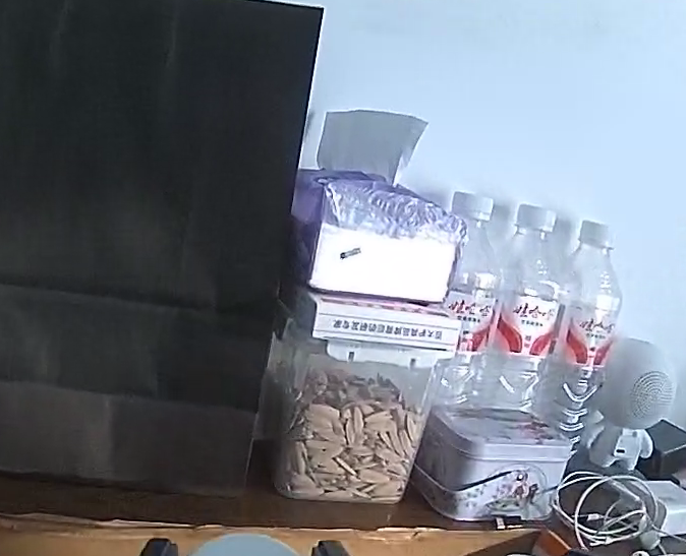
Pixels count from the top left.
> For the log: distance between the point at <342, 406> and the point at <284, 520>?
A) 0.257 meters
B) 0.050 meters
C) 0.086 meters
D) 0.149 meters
C
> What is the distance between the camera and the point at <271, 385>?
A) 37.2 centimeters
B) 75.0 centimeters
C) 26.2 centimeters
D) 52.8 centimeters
D
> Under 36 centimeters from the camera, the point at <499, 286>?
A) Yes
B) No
B
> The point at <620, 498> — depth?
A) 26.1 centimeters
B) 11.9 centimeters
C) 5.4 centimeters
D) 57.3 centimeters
D
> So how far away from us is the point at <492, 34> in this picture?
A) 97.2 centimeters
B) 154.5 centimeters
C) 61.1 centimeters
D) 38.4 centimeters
C
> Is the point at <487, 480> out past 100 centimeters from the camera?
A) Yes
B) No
B
